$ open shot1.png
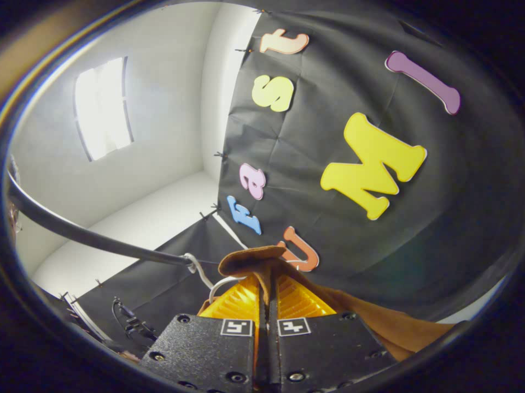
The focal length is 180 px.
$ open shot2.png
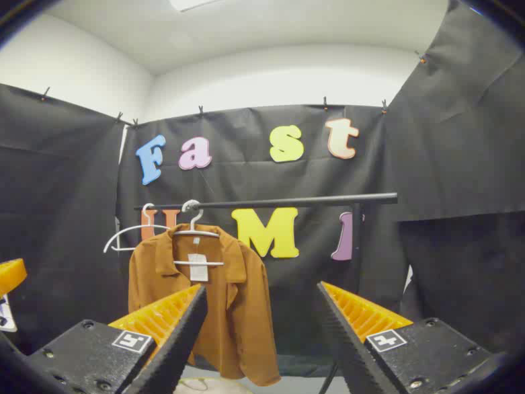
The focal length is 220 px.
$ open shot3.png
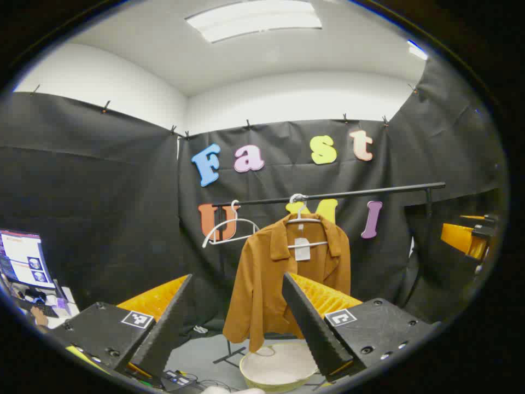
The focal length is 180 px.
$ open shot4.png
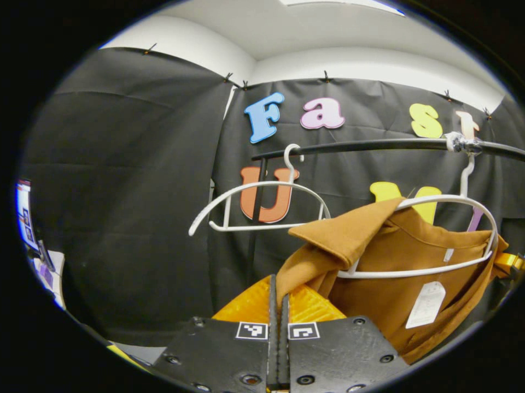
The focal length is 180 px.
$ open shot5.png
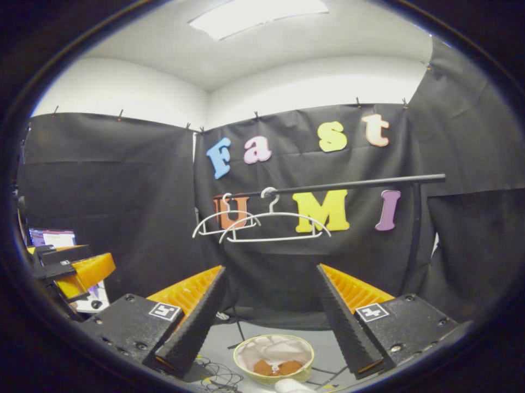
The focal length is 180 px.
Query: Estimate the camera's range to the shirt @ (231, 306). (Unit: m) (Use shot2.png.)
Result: Measured from the camera, the shirt @ (231, 306) is 0.53 meters away.
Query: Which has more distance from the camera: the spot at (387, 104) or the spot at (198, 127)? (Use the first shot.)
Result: Looking at the spot at (198, 127) and the spot at (387, 104), the one further back is the spot at (198, 127).
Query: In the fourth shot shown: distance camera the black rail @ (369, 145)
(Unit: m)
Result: Seen from the camera, the black rail @ (369, 145) lies at a depth of 0.20 meters.
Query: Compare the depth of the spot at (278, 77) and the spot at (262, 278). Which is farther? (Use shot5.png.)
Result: Of the two, the spot at (278, 77) and the spot at (262, 278), the farther is the spot at (278, 77).
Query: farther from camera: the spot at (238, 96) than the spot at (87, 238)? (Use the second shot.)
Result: Yes.
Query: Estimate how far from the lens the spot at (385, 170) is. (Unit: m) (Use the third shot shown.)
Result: The estimated depth of the spot at (385, 170) from the camera is 1.03 meters.
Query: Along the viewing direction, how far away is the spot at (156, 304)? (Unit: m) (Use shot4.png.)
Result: The distance from the camera to the spot at (156, 304) is 0.63 meters.
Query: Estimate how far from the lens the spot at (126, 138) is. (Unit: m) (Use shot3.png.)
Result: The spot at (126, 138) lies at roughly 0.81 meters from the camera.
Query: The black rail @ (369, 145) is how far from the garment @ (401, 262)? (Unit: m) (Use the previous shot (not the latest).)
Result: distance from the garment @ (401, 262) to the black rail @ (369, 145) is roughly 0.18 meters
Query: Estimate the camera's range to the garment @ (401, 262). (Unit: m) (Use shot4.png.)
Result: The range from the camera to the garment @ (401, 262) is 0.13 meters.
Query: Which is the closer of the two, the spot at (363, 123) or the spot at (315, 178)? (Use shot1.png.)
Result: Looking at the spot at (363, 123) and the spot at (315, 178), the camera sits closer to the spot at (363, 123).
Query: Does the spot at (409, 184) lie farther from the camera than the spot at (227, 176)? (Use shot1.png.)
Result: No.
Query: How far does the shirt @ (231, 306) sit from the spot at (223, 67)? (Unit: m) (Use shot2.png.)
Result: A string stretched from the spot at (223, 67) to the shirt @ (231, 306) would measure 2.36 meters.
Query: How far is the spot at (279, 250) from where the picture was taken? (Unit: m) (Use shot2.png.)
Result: The distance from the camera to the spot at (279, 250) comes out to 1.08 meters.
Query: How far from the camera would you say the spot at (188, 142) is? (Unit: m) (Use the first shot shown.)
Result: The range from the camera to the spot at (188, 142) is 2.23 meters.
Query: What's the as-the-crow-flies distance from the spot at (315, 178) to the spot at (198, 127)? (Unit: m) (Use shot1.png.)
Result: The distance of the spot at (315, 178) from the spot at (198, 127) is about 2.10 meters.
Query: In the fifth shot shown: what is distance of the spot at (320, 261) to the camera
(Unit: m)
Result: Along the camera's viewing axis, the spot at (320, 261) is 1.04 meters out.
